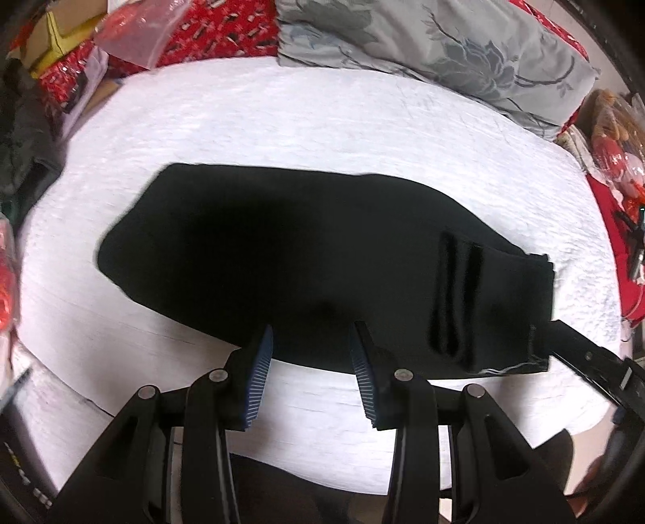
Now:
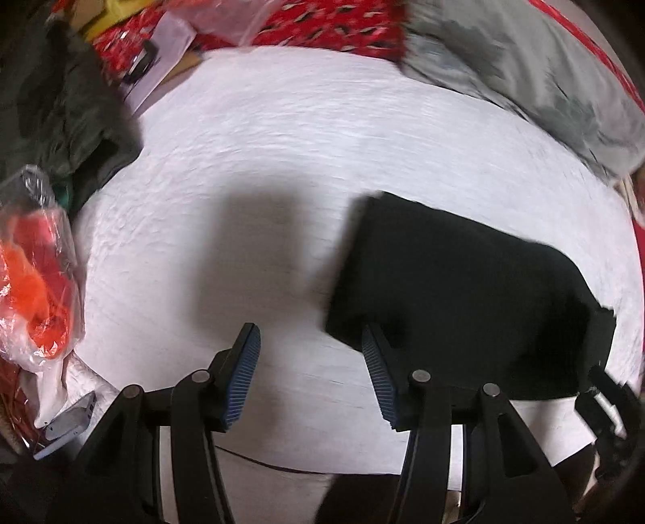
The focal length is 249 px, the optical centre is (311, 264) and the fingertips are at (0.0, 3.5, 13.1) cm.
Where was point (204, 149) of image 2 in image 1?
[116, 160]
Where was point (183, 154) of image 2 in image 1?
[99, 167]
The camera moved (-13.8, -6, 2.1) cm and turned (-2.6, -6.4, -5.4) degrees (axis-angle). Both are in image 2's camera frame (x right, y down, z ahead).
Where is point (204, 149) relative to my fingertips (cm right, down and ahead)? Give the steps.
In image 1: (116, 160)
Lens distortion: too large to triangulate
Depth by eye ~ 22.8 cm
Right of the camera ~ -11.5 cm
Down from the camera ~ -12.3 cm
Offset = (right, down, depth) - fingertips = (-11.5, -12.3, 22.8) - (0.0, 3.5, 13.1) = (-11.5, -15.8, 9.7) cm
Is that point where the fingertips would close? no
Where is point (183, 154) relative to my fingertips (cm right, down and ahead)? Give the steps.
In image 1: (99, 167)
Lens distortion: too large to triangulate
Depth by eye ~ 22.9 cm
Right of the camera ~ -14.2 cm
Down from the camera ~ -12.1 cm
Offset = (right, down, depth) - fingertips = (-14.2, -12.1, 22.9) - (0.0, 3.5, 13.1) = (-14.2, -15.6, 9.8) cm
Is that point where the fingertips would close? no
